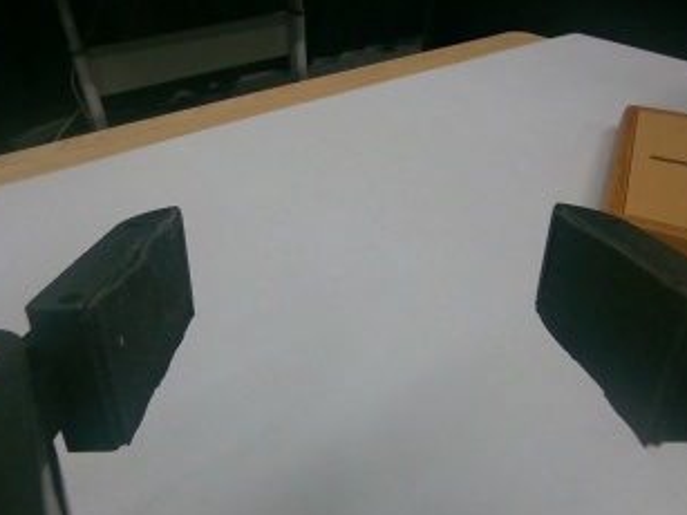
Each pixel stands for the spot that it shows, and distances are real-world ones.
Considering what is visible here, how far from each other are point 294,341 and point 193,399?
0.049 m

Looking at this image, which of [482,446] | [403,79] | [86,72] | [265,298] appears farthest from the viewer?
[86,72]

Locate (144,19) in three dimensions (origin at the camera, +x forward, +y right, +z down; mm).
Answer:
(1583, -656, -785)

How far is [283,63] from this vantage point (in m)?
1.887

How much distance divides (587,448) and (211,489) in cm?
13.6

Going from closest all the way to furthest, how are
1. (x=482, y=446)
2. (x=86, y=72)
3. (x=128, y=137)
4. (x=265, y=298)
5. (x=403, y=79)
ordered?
1. (x=482, y=446)
2. (x=265, y=298)
3. (x=128, y=137)
4. (x=403, y=79)
5. (x=86, y=72)

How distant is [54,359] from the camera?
6.9 cm

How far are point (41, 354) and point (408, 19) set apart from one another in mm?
2574

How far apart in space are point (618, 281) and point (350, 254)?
0.185 metres

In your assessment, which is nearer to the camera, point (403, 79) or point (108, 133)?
point (108, 133)

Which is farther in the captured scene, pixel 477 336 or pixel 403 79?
pixel 403 79

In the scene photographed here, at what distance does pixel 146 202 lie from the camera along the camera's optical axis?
301 mm

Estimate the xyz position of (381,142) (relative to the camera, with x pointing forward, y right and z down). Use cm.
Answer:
(37.0, 2.9, -8.7)

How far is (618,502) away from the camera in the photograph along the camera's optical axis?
164mm

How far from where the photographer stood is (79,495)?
0.525ft

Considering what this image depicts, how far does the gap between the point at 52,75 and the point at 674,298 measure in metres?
1.871

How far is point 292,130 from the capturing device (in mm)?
383

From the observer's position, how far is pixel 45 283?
0.242 metres

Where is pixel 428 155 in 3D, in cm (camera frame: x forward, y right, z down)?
(35.4, 6.1, -7.4)

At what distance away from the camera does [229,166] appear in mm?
338

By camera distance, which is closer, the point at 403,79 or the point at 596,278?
the point at 596,278

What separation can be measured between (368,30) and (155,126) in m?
2.084

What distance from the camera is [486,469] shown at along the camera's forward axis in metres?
0.172
